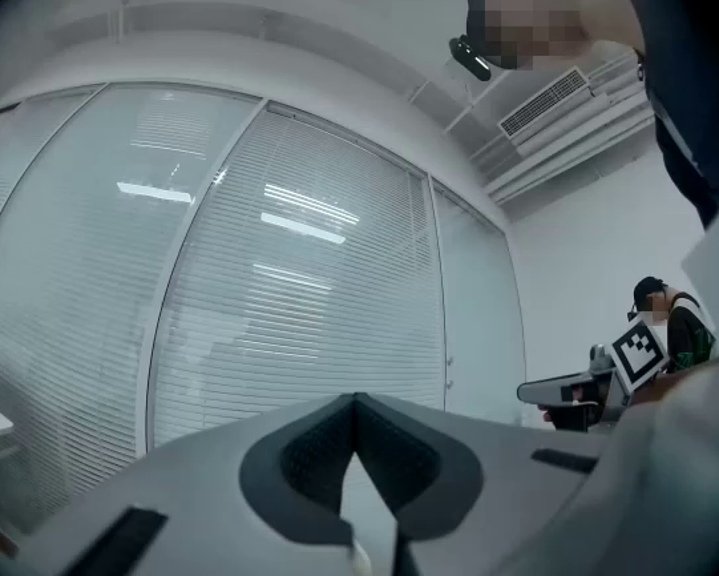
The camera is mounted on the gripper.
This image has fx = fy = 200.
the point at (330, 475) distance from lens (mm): 73
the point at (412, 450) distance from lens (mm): 60
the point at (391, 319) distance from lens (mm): 694
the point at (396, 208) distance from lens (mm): 870
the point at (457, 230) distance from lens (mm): 1094
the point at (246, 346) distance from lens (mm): 456
